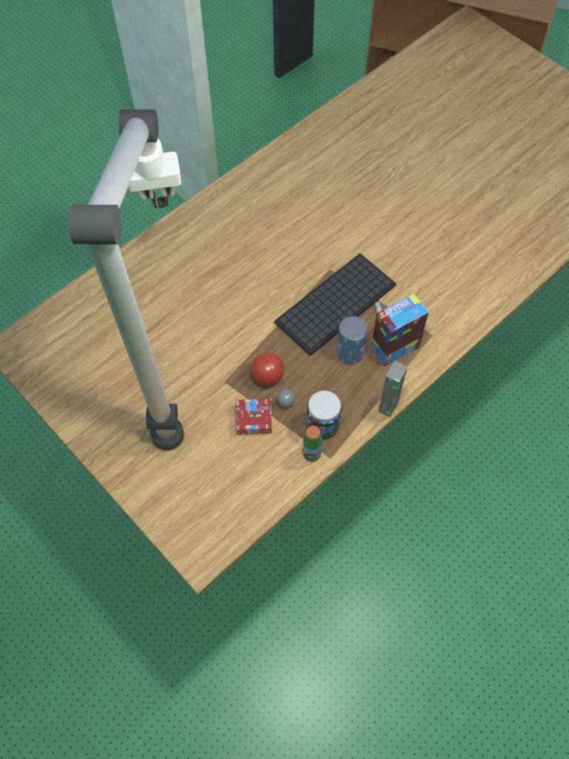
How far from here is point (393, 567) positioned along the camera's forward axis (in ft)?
8.674

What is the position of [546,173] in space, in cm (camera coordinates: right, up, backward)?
(71.8, 56.3, -231.3)

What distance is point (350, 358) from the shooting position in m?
2.003

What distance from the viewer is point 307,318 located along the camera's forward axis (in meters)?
2.076

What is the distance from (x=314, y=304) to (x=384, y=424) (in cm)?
35.8

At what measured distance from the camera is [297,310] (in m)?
2.088

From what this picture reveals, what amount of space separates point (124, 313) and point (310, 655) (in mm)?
1496

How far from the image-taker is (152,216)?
329.3 centimetres

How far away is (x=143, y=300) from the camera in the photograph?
2.124 m

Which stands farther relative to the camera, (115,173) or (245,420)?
(245,420)

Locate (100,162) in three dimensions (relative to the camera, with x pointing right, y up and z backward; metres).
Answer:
(-0.747, 0.879, -3.422)

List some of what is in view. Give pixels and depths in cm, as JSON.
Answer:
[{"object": "box", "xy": [253, 416], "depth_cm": 193.9}, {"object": "can", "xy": [352, 339], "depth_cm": 192.9}]

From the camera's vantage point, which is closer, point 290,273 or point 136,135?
point 136,135

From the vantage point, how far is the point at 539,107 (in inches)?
95.58

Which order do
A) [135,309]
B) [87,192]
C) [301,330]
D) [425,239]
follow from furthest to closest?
[87,192] → [425,239] → [301,330] → [135,309]

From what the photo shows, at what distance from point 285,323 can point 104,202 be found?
895mm

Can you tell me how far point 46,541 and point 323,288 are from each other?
4.161ft

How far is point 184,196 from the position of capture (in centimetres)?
331.0
